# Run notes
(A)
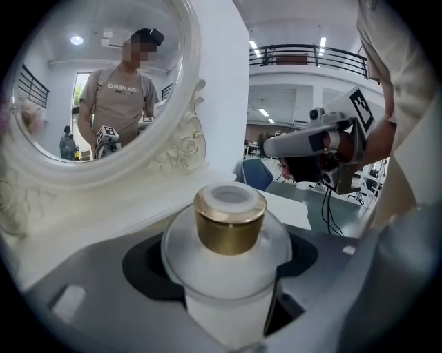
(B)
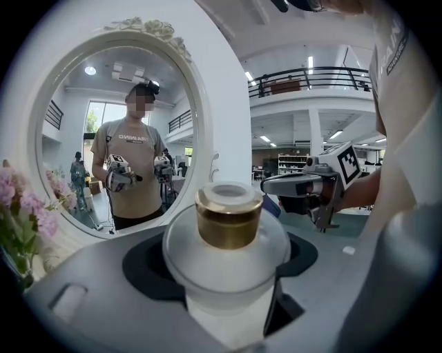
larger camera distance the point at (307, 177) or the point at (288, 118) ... the point at (288, 118)
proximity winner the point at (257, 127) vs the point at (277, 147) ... the point at (257, 127)
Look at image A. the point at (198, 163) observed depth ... 367 millimetres
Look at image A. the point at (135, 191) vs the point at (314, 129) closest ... the point at (314, 129)
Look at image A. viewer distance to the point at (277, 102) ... 3047 millimetres
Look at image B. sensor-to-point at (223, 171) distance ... 478 millimetres
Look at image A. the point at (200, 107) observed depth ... 314 millimetres
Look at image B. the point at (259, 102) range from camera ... 2334 millimetres
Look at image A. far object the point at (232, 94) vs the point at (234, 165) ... the point at (234, 165)
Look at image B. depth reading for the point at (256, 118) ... 2794 millimetres
